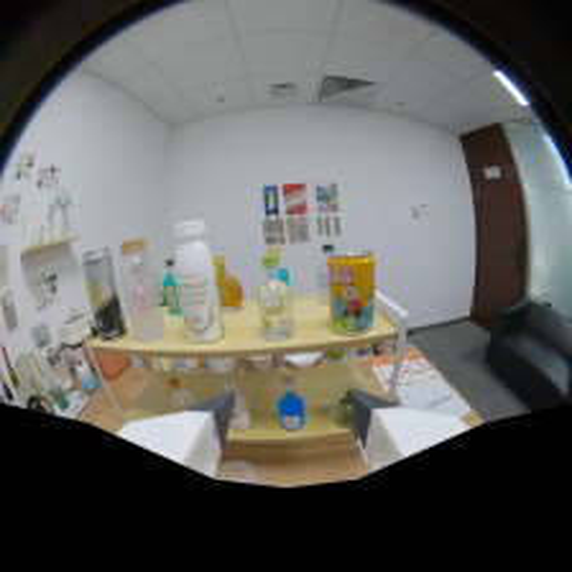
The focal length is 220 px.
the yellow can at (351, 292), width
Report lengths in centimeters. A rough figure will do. Maybe 5 centimeters.
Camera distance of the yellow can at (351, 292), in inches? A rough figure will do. That's 9 inches.
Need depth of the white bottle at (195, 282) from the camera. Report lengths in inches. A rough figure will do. Roughly 10 inches.
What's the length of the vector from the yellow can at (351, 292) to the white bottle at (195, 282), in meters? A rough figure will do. Around 0.18 meters.
